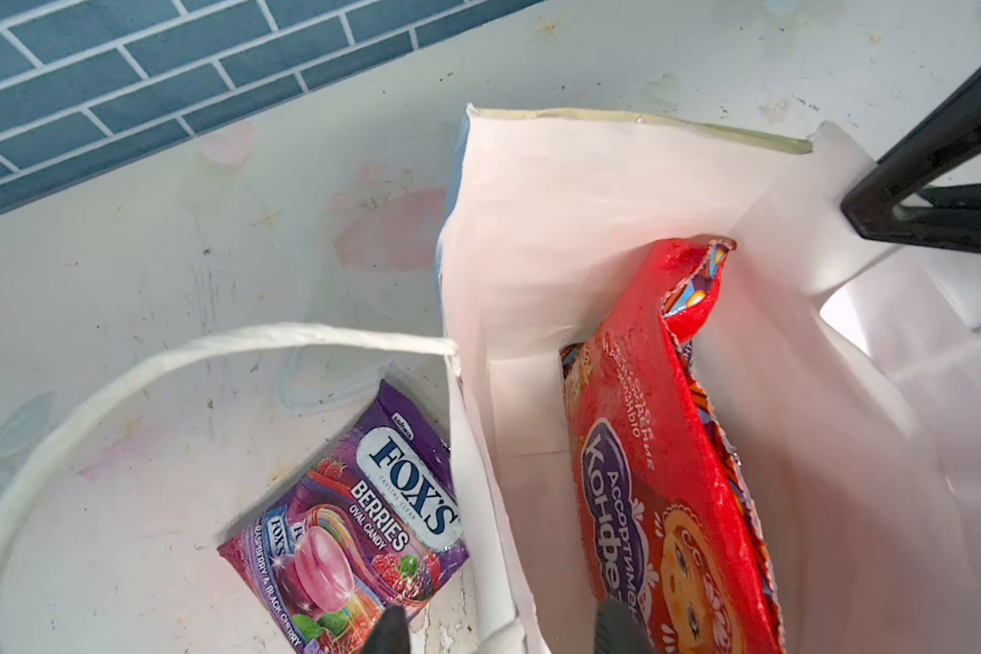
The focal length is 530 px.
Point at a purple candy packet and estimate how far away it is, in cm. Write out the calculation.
Pixel: (352, 546)
Endpoints: (297, 477), (425, 604)
Apparent size = sqrt((425 - 297)^2 + (604 - 477)^2) = 180 px
Physical size ≈ 12.2 cm
Distance = focal length * physical size / apparent size = 530 * 12.2 / 180 = 35.9 cm
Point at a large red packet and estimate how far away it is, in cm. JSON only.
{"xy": [676, 553], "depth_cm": 23.2}
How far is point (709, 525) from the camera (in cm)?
20.1
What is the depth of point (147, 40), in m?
0.46
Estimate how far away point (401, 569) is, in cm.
35.3
